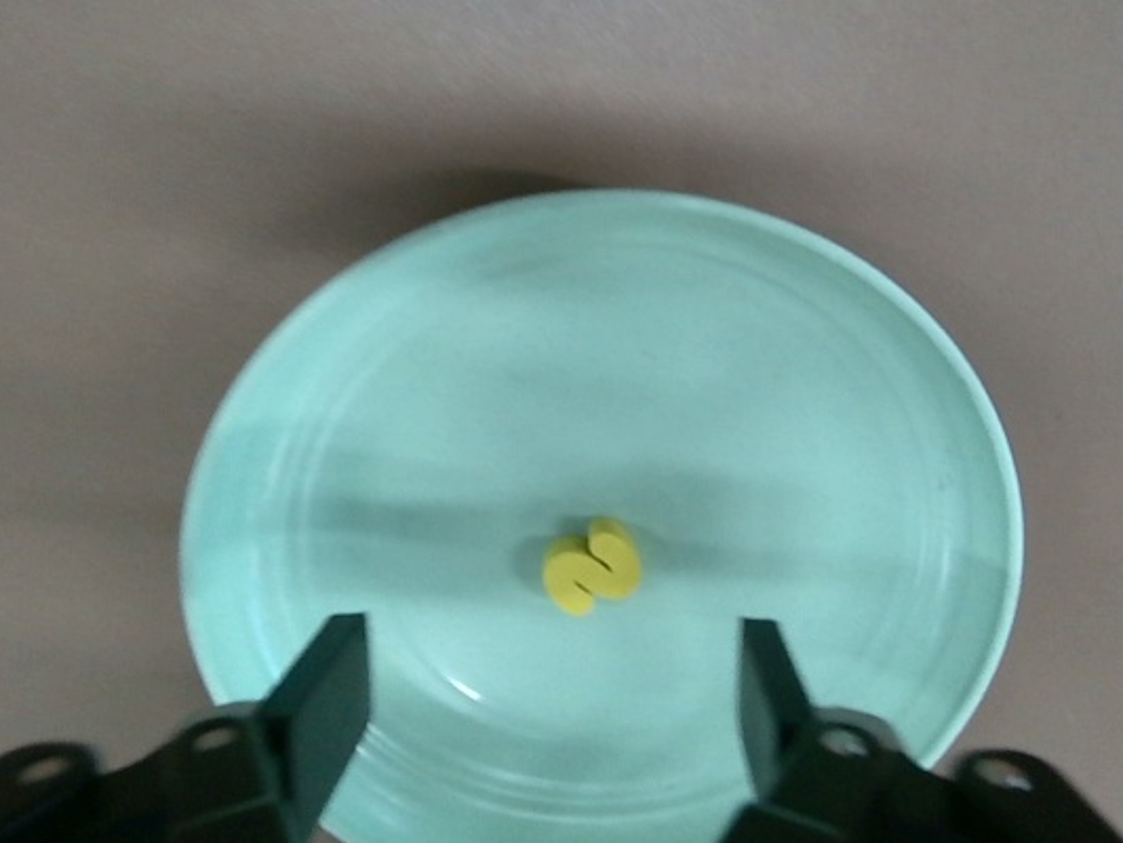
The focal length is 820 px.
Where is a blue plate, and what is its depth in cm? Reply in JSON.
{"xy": [666, 363], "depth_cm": 19.6}
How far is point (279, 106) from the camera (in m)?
0.179
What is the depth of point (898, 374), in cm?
19.0
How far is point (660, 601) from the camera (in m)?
0.218
